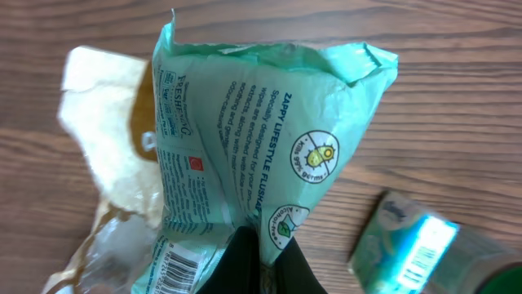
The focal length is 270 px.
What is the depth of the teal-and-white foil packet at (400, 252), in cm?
18.0
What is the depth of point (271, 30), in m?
0.189
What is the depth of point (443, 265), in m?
0.190
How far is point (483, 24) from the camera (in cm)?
20.0
